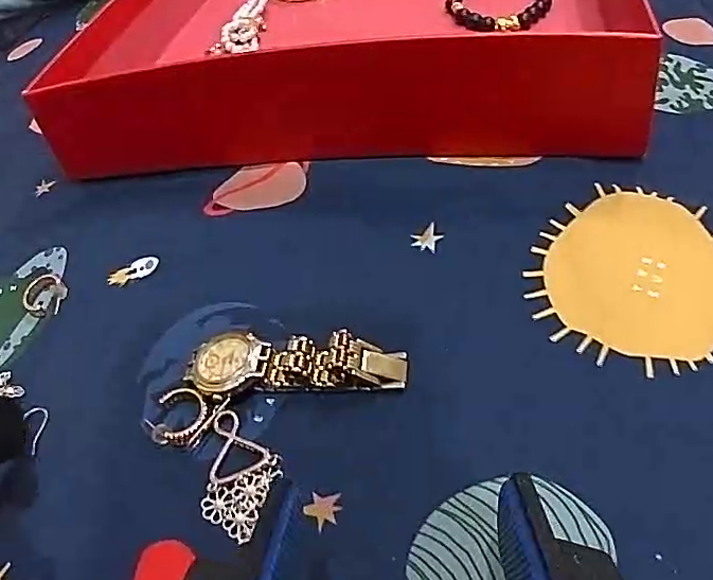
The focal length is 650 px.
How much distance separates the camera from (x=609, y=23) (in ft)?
0.896

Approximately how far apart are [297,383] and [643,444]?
0.096 meters

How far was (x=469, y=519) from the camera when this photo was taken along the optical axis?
0.492 feet

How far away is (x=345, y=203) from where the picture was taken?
0.754ft

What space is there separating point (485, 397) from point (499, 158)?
0.319 feet

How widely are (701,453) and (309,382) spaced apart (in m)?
0.108

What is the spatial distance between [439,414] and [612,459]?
4.7cm

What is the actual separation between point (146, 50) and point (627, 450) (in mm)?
304

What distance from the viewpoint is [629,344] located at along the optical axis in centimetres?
17.2

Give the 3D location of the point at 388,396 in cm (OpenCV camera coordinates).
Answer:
(0.9, 2.9, 17.8)

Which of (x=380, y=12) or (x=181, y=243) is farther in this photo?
(x=380, y=12)

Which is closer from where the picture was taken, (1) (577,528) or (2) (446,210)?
(1) (577,528)

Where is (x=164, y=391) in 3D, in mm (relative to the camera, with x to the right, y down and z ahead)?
(-59, 30, 193)

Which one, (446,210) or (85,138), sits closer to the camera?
(446,210)

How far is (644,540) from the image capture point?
0.136 m

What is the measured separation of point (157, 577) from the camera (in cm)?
15.3

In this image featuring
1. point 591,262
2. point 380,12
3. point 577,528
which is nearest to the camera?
point 577,528

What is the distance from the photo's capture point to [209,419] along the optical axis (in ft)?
0.600

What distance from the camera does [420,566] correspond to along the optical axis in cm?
14.4

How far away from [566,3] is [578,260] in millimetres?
184

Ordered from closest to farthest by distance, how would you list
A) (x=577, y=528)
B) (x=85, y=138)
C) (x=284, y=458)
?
1. (x=577, y=528)
2. (x=284, y=458)
3. (x=85, y=138)

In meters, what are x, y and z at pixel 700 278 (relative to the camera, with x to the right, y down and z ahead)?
(0.104, -0.005, 0.181)

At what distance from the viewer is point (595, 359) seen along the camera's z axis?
171 millimetres
